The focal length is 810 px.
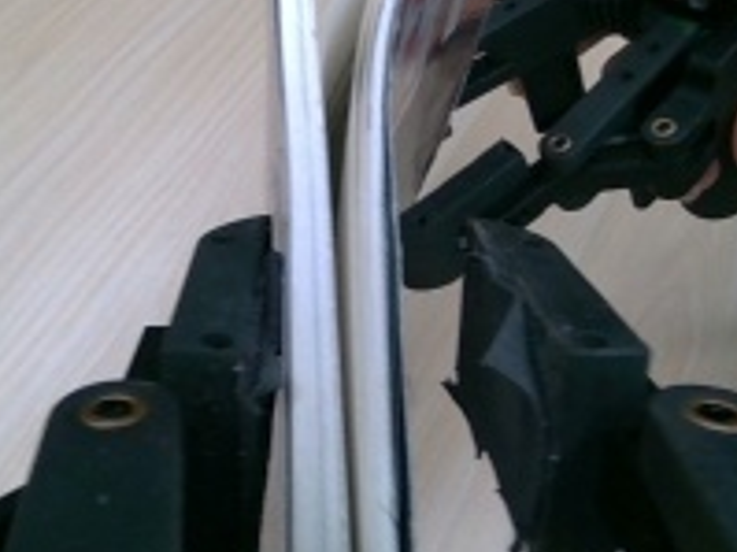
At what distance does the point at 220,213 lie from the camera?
0.392 m

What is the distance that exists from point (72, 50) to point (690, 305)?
350 millimetres

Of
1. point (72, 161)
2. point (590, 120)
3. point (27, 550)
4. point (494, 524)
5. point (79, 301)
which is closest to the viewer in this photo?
point (27, 550)

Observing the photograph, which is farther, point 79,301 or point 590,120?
point 79,301

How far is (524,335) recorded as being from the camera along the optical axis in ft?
0.288

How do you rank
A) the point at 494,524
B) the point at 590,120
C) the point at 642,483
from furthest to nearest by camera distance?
1. the point at 494,524
2. the point at 590,120
3. the point at 642,483

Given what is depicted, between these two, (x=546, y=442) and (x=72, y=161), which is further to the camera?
(x=72, y=161)

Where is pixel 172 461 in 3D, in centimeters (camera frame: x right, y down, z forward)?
(-1.6, 1.5, 6.4)

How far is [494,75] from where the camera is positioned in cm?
22.8

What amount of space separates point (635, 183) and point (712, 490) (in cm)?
13.9

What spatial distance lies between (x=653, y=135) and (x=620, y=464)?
12.2 centimetres

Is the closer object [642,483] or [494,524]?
[642,483]

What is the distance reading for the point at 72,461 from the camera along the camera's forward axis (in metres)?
0.064

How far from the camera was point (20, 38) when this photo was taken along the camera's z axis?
43.6cm

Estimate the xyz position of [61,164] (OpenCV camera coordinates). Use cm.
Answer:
(-15.6, -5.6, 39.5)

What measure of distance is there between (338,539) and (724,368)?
1.154ft

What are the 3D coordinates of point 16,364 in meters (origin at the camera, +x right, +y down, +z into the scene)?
(-0.153, 0.039, 0.340)

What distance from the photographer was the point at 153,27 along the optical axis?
451 mm

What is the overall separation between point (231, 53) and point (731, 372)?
301mm

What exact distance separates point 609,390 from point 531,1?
0.543 feet

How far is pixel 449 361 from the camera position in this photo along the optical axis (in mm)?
362

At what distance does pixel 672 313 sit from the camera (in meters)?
0.389

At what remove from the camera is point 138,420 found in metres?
0.070
